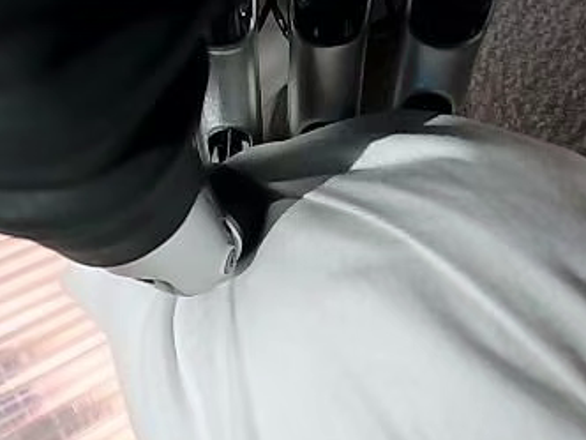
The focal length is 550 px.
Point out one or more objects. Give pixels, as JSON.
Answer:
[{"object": "cloth", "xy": [463, 382]}]

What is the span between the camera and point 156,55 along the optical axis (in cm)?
6.3

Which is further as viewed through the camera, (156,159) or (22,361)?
(22,361)

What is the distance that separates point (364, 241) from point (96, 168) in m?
0.04

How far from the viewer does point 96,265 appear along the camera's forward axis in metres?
0.08

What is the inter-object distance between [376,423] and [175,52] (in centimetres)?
5.8

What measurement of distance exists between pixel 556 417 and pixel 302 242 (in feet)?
0.15

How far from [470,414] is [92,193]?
0.06 m

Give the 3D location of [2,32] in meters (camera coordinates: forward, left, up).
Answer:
(0.049, 0.025, 0.016)

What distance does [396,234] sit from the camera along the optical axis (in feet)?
0.29

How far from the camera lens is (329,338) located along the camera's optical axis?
8.7cm

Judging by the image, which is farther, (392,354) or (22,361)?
(22,361)

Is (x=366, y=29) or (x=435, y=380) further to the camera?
(x=366, y=29)

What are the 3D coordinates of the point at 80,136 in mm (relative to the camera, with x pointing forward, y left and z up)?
(60, 23, 9)

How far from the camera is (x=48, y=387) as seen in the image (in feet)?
2.60

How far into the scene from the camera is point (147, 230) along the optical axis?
7.9cm

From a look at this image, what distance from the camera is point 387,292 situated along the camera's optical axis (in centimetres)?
8.5

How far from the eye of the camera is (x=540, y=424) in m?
0.08
